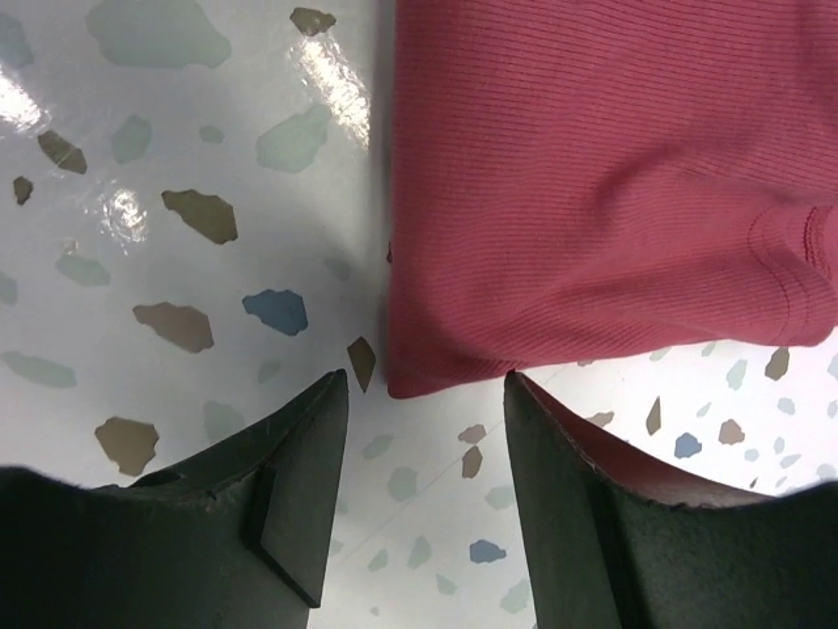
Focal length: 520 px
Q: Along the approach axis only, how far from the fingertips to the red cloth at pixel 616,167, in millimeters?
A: 43
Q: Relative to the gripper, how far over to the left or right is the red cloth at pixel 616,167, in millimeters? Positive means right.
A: 53
